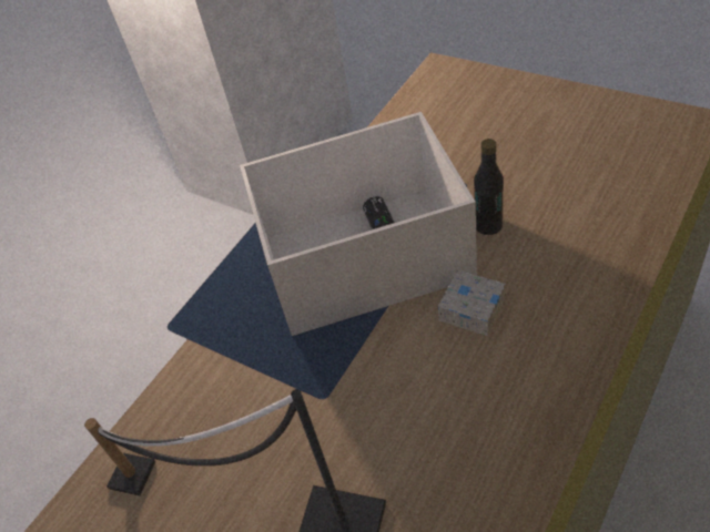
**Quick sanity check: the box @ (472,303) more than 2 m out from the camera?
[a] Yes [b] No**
b

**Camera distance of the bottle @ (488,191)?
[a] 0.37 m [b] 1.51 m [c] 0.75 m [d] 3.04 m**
b

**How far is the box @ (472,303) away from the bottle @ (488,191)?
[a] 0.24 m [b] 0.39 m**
a

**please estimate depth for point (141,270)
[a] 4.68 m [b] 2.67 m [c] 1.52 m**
b

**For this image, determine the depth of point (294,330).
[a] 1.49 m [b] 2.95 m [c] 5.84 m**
a

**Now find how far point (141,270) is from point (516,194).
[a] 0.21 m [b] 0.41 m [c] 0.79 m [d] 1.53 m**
d

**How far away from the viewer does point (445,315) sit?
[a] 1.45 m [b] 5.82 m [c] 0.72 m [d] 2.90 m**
a

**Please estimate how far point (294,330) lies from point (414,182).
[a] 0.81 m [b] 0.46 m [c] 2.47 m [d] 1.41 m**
b

